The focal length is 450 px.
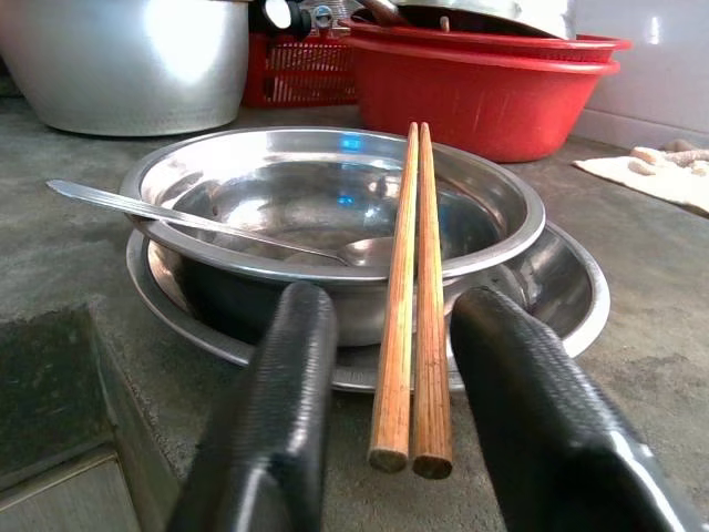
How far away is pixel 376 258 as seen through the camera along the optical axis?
0.698 feet

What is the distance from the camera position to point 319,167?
23.3 centimetres

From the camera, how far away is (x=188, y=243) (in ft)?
0.41

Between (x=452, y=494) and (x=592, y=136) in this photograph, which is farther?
(x=592, y=136)

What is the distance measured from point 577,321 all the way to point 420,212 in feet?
0.21

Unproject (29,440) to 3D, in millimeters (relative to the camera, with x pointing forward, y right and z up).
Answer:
(191, -138, -76)

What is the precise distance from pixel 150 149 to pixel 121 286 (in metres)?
0.21

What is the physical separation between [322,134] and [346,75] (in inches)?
15.55

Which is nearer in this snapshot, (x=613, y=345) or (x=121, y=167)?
(x=613, y=345)

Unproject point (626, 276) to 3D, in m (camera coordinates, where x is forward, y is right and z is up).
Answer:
(0.242, 0.147, -0.008)

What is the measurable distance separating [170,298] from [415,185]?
0.328 feet

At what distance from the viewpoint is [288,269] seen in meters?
0.12

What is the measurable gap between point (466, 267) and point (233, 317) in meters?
0.07

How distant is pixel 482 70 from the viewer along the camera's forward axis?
0.35 metres

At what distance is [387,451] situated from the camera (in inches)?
2.77

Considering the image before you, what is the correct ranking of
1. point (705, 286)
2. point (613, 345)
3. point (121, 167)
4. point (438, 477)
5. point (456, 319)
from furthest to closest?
point (121, 167) > point (705, 286) > point (613, 345) > point (456, 319) > point (438, 477)

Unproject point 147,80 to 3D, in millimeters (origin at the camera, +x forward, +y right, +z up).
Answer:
(349, -160, 140)

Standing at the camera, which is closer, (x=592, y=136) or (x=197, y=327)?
(x=197, y=327)

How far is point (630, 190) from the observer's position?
1.264ft

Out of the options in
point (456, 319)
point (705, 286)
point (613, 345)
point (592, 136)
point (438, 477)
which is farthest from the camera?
point (592, 136)

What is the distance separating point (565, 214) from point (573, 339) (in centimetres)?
20.5

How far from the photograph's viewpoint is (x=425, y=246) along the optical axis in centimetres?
13.3

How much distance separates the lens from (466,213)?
0.20 metres
